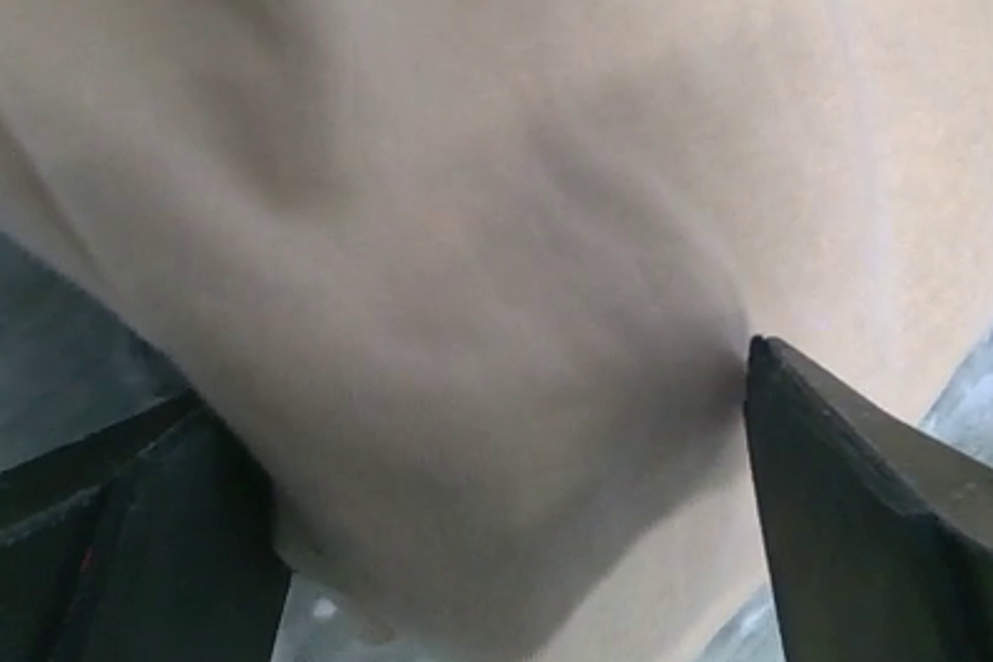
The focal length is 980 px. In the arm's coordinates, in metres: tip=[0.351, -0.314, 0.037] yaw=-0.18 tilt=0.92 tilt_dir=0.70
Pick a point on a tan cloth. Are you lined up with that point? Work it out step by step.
Tan cloth: pixel (469, 26)
Where the gripper would land, going straight down: (530, 353)
Error right in the picture ≈ -0.010 m
Error up in the picture ≈ 0.049 m
Picture right, in the arm's axes = (cos(yaw), sin(yaw)) = (cos(-0.18), sin(-0.18)) = (0.984, -0.179)
Picture up, in the arm's axes = (-sin(yaw), cos(yaw)) = (0.179, 0.984)
Move = error right × picture right + error up × picture up = -0.010 × (0.984, -0.179) + 0.049 × (0.179, 0.984) = (-0.001, 0.050) m
Goal = tip + move = (0.351, -0.314) + (-0.001, 0.050) = (0.350, -0.264) m
Distance to move = √((-0.001)² + 0.050²) = 0.050 m
Lined up (within 0.02 m)? 0.050 ≥ 0.02, so no
